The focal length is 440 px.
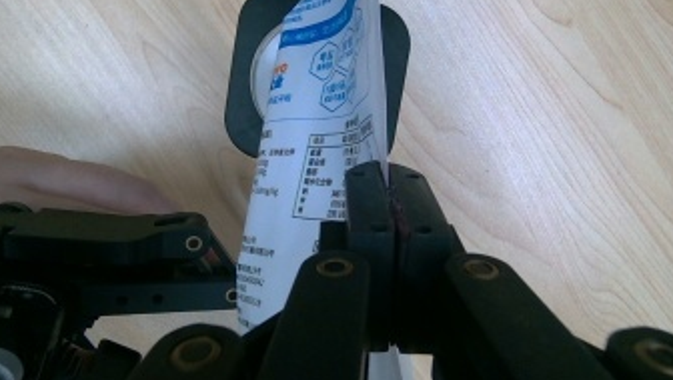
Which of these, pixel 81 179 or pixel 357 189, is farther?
pixel 81 179

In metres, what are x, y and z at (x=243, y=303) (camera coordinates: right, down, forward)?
(-0.030, 0.037, 0.143)

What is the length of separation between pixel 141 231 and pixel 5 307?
3.8cm

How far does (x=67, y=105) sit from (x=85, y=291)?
17.4cm

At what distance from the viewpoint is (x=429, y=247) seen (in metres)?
0.080

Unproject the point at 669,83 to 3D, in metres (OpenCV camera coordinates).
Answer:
(0.218, -0.070, 0.276)

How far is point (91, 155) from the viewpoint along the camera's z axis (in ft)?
0.860

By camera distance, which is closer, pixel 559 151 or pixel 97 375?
pixel 97 375

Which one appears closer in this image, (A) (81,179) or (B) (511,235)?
(A) (81,179)

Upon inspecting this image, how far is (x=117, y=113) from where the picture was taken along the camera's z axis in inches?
10.23

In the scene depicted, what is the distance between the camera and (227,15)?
0.256 m

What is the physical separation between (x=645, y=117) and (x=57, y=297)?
0.330m

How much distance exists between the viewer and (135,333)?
0.277m

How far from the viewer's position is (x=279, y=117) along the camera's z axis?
0.491 ft

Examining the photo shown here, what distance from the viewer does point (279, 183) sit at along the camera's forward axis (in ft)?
0.450

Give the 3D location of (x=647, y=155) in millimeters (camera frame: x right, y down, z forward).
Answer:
(206, -23, 281)

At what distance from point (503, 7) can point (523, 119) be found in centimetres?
7.1

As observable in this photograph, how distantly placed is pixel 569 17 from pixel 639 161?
106mm

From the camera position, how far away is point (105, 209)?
16.8cm

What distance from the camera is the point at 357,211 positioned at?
0.088m

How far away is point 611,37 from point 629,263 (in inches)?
5.92

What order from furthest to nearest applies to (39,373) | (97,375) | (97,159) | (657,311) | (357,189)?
(657,311)
(97,159)
(97,375)
(39,373)
(357,189)

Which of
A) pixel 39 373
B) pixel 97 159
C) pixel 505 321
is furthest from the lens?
pixel 97 159
